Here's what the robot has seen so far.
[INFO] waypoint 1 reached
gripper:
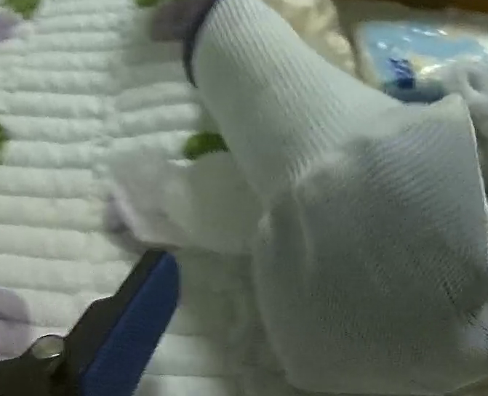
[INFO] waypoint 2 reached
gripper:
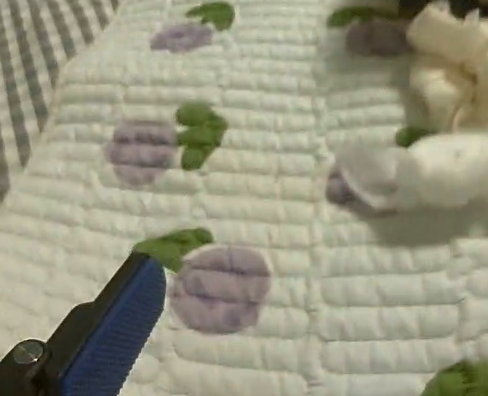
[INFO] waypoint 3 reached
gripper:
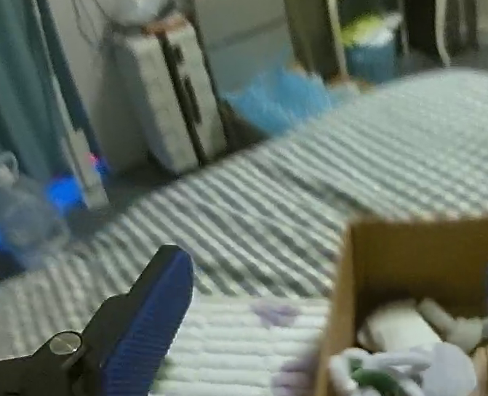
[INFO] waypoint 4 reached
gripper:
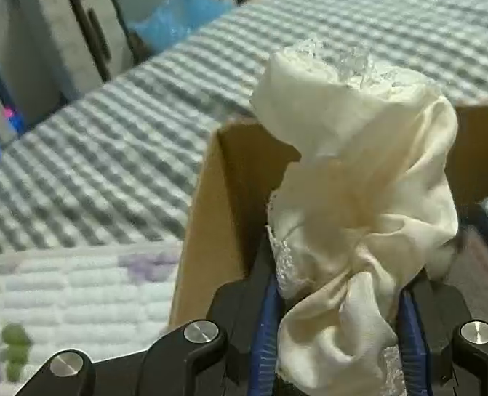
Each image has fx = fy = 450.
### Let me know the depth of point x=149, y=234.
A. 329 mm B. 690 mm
A

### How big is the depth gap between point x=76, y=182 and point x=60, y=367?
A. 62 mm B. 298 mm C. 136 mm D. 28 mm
B

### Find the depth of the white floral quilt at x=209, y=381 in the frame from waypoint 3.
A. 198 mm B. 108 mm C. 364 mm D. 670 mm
C

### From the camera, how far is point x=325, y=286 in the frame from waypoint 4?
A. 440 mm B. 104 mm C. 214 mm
B

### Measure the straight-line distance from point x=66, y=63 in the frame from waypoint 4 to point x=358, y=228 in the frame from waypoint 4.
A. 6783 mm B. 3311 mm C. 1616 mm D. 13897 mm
C

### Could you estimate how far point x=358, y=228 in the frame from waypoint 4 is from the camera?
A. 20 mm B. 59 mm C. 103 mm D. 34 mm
C

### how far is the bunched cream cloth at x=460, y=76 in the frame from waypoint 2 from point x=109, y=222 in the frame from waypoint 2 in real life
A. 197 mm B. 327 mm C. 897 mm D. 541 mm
A

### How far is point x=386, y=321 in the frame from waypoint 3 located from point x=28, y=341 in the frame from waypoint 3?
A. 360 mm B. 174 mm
A

